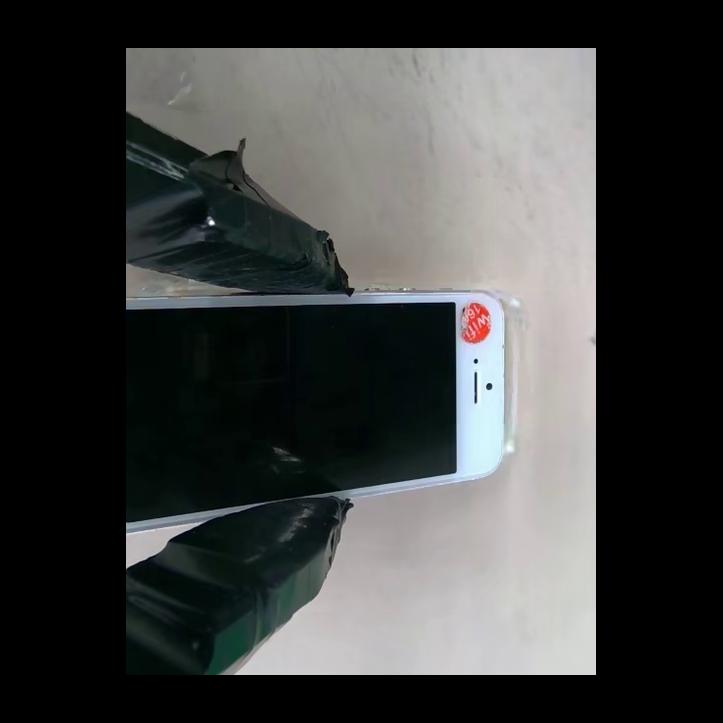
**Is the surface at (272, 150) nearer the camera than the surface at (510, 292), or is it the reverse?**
surface at (272, 150)

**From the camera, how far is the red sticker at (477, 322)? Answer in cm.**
11.3

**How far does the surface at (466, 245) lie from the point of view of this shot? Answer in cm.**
12.2

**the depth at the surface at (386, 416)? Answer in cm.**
10.7

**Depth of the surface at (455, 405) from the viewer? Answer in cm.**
11.5

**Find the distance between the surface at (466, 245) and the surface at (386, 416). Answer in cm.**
6.0

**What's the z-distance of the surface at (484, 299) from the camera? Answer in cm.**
11.3

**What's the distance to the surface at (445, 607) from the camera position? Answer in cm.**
13.2

